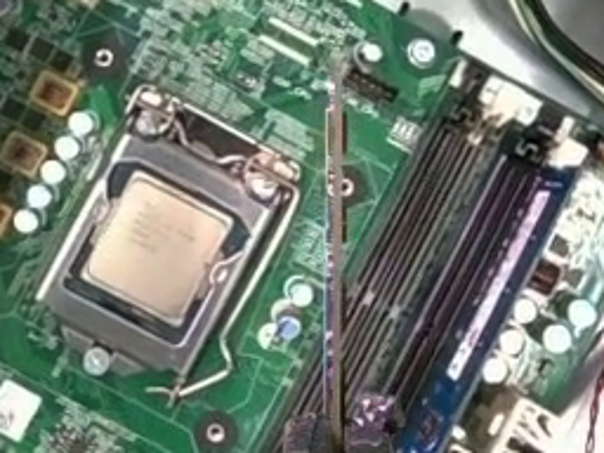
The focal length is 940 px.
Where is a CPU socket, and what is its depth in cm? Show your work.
Pixel: (180, 222)
Opposite edges: (116, 367), (230, 129)
Size in pixels = sqrt((230 - 116)^2 + (367 - 129)^2) = 264 px
Physical size: about 7.1 cm
Depth = focal length * physical size / size in pixels = 940 * 7.1 / 264 = 25.3 cm
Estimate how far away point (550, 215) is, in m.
0.233
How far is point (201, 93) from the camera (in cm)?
25.8
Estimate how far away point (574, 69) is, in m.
0.261
